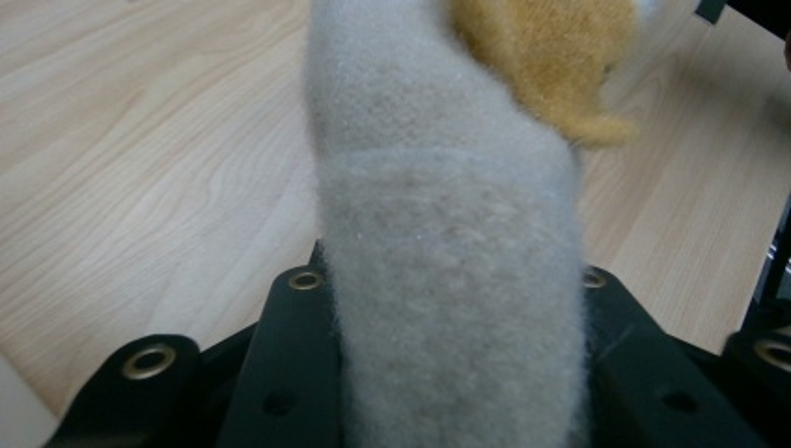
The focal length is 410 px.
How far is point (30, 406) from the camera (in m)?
0.159
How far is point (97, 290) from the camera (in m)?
0.188
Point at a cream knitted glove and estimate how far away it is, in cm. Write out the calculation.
Location: (448, 174)
Endpoints: (326, 228), (573, 217)
Apparent size = √((573 − 326)² + (228 − 217)²) = 247 px
Physical size ≈ 4.1 cm
Distance = focal length × physical size / apparent size = 410 × 4.1 / 247 = 6.8 cm
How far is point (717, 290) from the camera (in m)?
0.244
